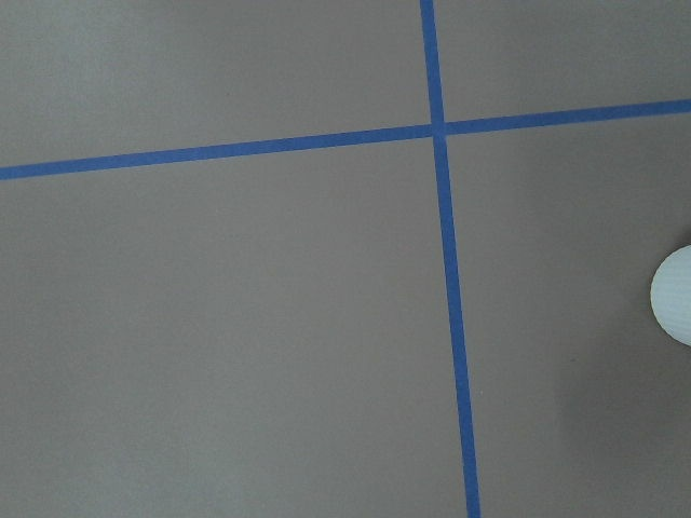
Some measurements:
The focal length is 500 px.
- How far from the camera would you say pixel (x=187, y=290) is? Answer in a sentence.
- The depth of pixel (x=187, y=290) is 392 mm.
- distance from camera to pixel (x=25, y=393)? Answer in a sentence.
- Pixel (x=25, y=393) sits 397 mm from the camera.
- the depth at pixel (x=420, y=142)? Answer in a sentence.
- Pixel (x=420, y=142) has a depth from the camera of 384 mm.
- Looking at this photo, what's the depth of pixel (x=428, y=377)? Answer in a sentence.
- Pixel (x=428, y=377) appears at a camera distance of 383 mm.
- What's the camera depth reading for pixel (x=107, y=330)? Answer in a sentence.
- From the viewpoint of this photo, pixel (x=107, y=330) is 394 mm away.
- how far away is pixel (x=46, y=35) from the camera in this shot
Answer in a sentence.
- Pixel (x=46, y=35) appears at a camera distance of 397 mm.
- Measure how far pixel (x=428, y=377) and pixel (x=420, y=142) are from each other. Tell me briefly.
- Straight-line distance, pixel (x=428, y=377) to pixel (x=420, y=142): 179 mm.
